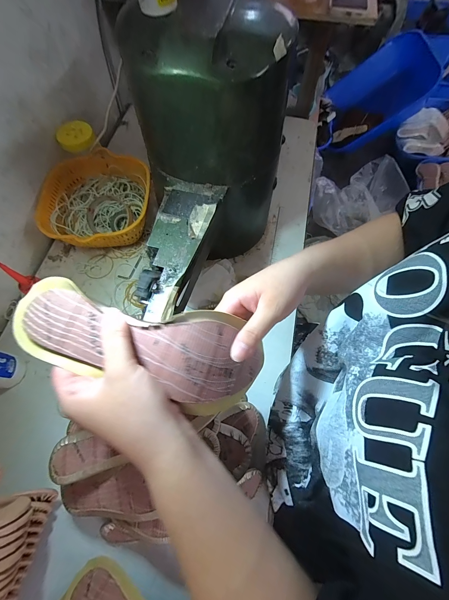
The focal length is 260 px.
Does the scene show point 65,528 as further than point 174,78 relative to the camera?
Yes

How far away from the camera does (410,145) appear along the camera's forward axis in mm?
1380

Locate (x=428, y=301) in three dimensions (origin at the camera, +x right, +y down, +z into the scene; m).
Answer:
(0.159, 0.002, 0.199)

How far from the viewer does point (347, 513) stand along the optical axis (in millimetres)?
187

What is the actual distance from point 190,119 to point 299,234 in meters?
0.339

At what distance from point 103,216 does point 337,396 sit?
0.497m

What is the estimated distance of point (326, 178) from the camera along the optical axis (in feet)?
4.562

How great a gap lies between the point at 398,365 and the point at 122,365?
21.2cm

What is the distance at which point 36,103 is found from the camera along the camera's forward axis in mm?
462

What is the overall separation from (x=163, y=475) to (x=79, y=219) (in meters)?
0.479

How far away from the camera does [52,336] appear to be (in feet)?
0.724

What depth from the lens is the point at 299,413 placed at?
0.320 metres

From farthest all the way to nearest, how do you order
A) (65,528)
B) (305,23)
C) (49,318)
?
(305,23)
(65,528)
(49,318)

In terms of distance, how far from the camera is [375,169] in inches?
55.26

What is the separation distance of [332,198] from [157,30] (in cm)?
131.3

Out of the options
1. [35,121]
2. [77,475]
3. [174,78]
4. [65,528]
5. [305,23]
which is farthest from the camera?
[305,23]

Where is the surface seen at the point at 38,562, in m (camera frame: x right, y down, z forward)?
(-0.240, 0.338, 0.330)

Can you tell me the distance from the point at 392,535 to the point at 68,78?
804mm

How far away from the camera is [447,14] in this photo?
1.715 meters

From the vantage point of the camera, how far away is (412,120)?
1372mm

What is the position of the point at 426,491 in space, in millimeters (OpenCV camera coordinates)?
(107, 100, 135)

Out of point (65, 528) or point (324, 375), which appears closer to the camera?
point (324, 375)
